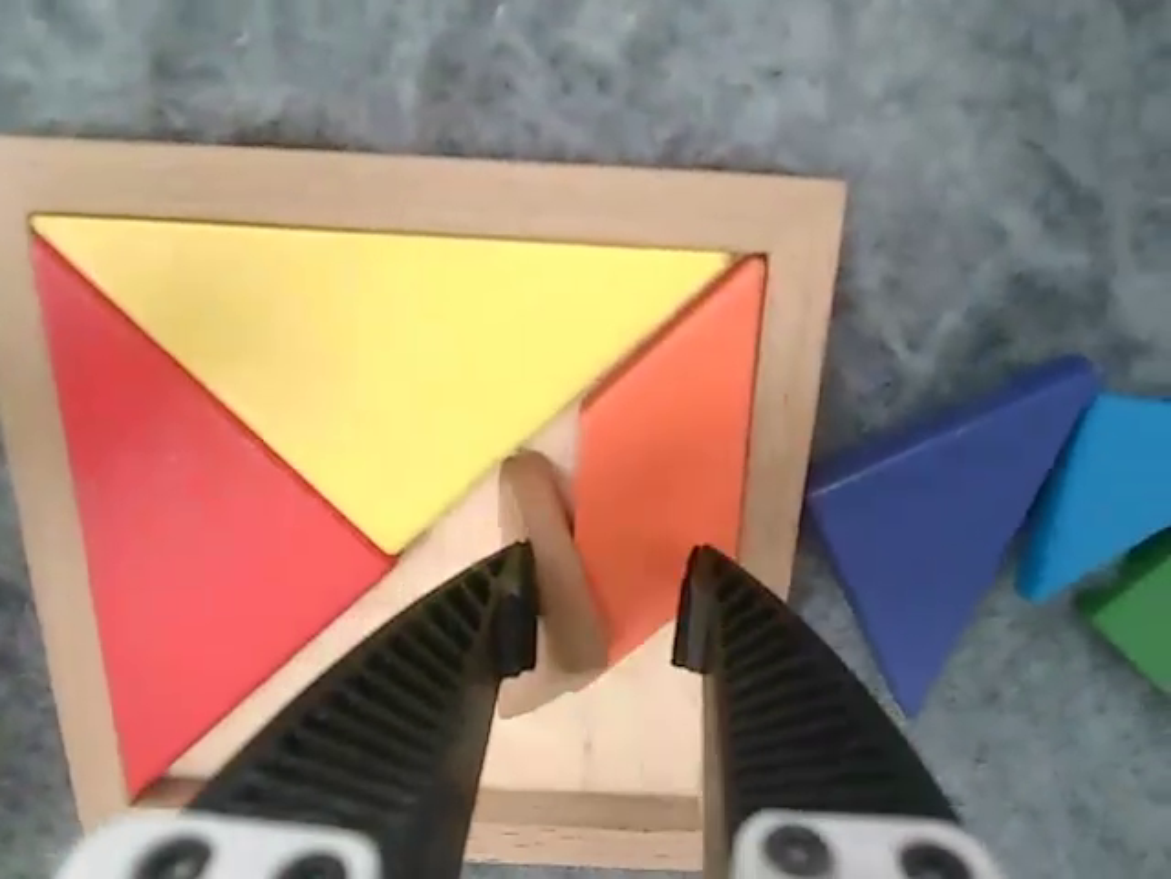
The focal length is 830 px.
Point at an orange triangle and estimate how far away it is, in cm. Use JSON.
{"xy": [694, 440], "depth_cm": 12.8}
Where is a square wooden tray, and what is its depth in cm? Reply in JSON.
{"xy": [419, 173], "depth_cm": 11.6}
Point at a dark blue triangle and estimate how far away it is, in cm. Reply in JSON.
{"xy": [924, 530], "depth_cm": 13.2}
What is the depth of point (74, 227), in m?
0.118
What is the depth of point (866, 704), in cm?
9.2
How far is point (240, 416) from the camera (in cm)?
12.7
